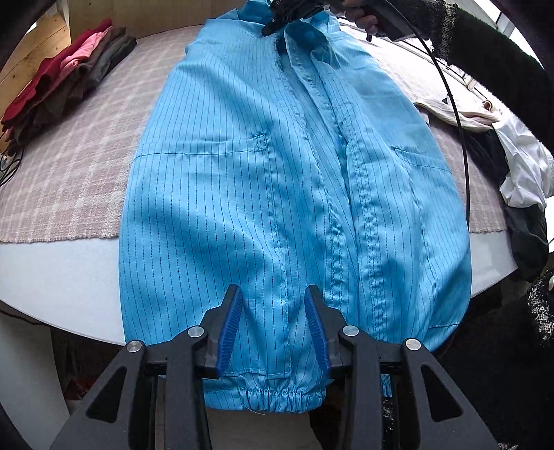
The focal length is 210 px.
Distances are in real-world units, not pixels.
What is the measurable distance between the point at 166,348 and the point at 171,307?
37 mm

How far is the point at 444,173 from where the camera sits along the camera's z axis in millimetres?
154

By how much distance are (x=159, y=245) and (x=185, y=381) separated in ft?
0.26

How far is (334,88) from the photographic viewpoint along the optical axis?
0.569 ft

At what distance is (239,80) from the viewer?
15.4 centimetres

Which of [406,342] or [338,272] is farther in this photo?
[338,272]

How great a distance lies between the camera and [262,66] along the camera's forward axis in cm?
17.1

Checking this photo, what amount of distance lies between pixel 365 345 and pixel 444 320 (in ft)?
0.36

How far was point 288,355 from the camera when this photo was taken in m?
0.10

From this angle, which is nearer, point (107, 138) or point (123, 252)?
point (123, 252)

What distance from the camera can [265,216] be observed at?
0.406 feet

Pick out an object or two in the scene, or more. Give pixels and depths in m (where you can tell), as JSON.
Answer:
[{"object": "white round-edged table", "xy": [63, 278]}, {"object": "blue garment", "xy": [277, 172], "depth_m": 0.132}, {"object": "thin black cable", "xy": [463, 139]}, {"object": "woven mat", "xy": [86, 165]}, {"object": "gathered elastic hem", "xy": [273, 395], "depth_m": 0.094}, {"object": "dark fuzzy sleeve", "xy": [492, 58]}]

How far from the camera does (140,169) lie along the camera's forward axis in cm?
11.4

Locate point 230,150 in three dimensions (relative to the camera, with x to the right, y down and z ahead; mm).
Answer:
(-28, -55, 133)

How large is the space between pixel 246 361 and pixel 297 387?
0.03 metres

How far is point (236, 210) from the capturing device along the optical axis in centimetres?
12.0

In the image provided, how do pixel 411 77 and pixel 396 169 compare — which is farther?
pixel 411 77

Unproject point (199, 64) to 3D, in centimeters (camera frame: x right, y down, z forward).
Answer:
(-7.5, -17.2, 15.8)
